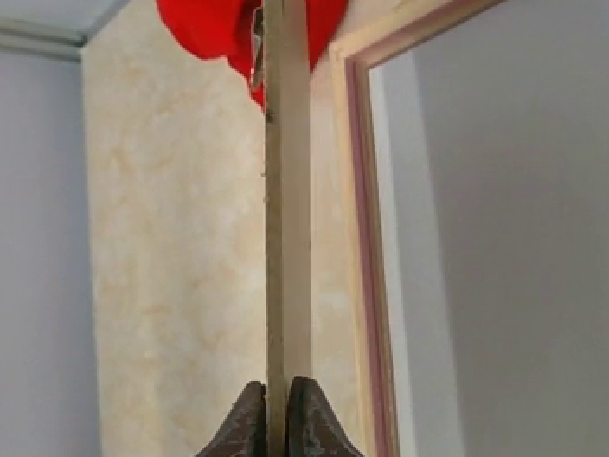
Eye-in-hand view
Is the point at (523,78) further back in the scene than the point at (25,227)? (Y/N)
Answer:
N.
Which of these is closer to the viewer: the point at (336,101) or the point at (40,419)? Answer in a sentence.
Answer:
Comparing the point at (336,101) and the point at (40,419), the smaller distance from the camera belongs to the point at (336,101).
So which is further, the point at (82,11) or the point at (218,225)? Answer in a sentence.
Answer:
Of the point at (82,11) and the point at (218,225), the one sitting further away is the point at (82,11).
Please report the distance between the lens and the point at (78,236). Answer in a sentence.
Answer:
In camera coordinates, the point at (78,236) has a depth of 0.922m.
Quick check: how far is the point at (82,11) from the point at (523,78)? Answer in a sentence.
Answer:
The 3D distance between the point at (82,11) and the point at (523,78) comes to 0.627m.
